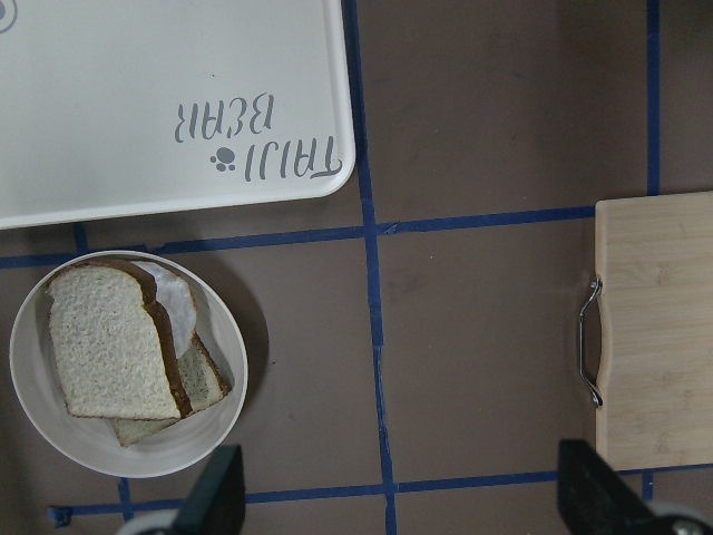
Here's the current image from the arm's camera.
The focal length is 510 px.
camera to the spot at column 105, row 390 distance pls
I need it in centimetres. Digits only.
42.2
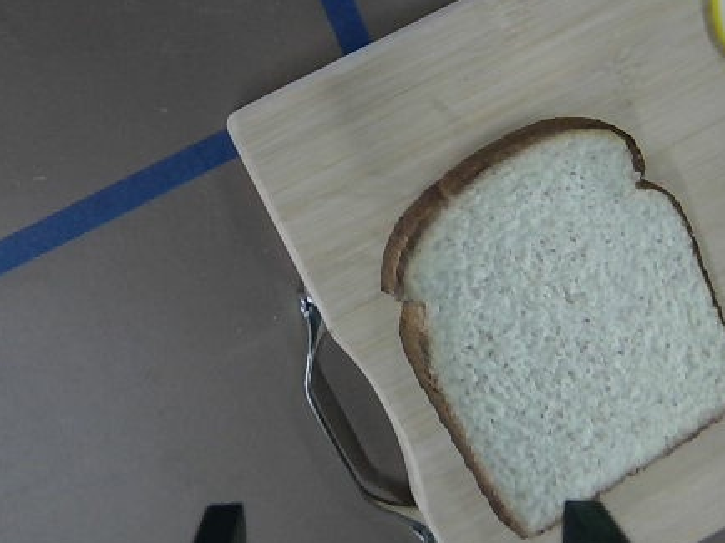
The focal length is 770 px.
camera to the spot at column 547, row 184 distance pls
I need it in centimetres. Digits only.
24.6
